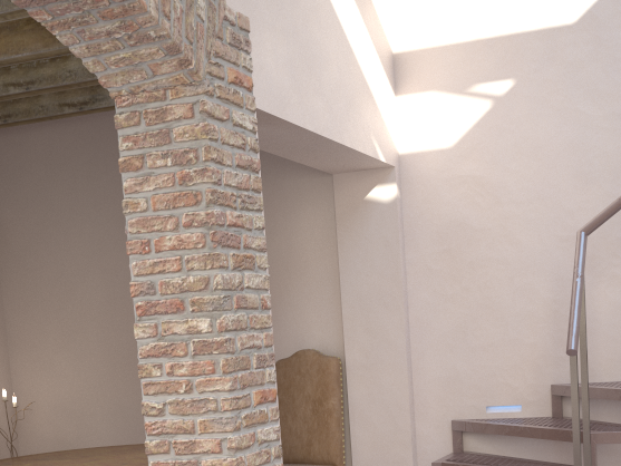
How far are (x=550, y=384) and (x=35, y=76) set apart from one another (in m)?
3.26

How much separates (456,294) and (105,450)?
7.20ft

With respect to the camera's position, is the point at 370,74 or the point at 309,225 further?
the point at 309,225

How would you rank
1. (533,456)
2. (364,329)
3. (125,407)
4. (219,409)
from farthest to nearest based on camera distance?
(125,407)
(364,329)
(533,456)
(219,409)

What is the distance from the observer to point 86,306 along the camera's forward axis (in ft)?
22.6

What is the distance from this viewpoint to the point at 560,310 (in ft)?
18.5

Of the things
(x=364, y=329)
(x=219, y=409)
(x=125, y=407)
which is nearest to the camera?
(x=219, y=409)

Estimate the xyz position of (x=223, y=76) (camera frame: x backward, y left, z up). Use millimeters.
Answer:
(-4093, 324, 571)

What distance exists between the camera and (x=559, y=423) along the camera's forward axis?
5227 millimetres

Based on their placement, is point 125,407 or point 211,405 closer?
point 211,405

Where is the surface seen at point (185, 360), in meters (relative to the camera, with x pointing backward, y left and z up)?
(-3.91, 0.48, -0.49)

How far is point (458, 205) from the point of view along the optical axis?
593 centimetres

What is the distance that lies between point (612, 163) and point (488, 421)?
1549 mm

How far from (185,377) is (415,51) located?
114 inches

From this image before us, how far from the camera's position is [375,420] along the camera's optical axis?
5.93 metres

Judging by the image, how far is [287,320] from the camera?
630 cm

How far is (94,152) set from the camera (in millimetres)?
6915

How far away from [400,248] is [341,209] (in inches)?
16.9

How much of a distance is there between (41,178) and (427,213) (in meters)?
2.68

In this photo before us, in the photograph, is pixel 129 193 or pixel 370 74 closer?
pixel 129 193

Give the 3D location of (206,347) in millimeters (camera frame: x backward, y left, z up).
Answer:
(-3876, 395, -432)

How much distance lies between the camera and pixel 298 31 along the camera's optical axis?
486 centimetres

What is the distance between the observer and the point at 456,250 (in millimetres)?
5909
